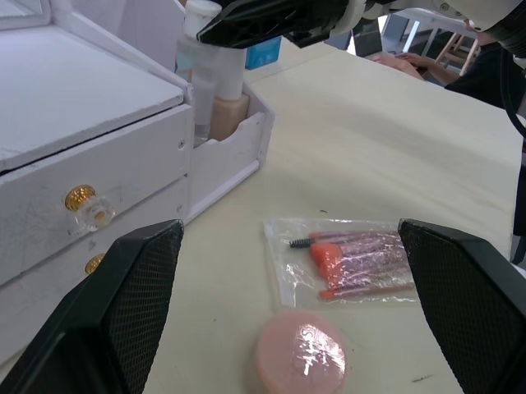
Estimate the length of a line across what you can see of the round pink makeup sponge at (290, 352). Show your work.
True span ≈ 5.5 cm
Edges: (256, 352), (343, 352)
Span in the image = 343 − 256 = 87 px
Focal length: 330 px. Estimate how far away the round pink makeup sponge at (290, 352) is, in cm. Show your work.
Distance from the camera = focal length × true span ÷ span in the image = 330 × 5.5 ÷ 87 = 20.9 cm
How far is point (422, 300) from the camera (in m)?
0.088
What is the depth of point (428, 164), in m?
0.405
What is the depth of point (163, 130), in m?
0.188
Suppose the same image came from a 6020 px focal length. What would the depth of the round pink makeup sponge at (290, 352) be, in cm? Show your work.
Distance from the camera = focal length × true span ÷ span in the image = 6020 × 5.5 ÷ 87 = 380.6 cm
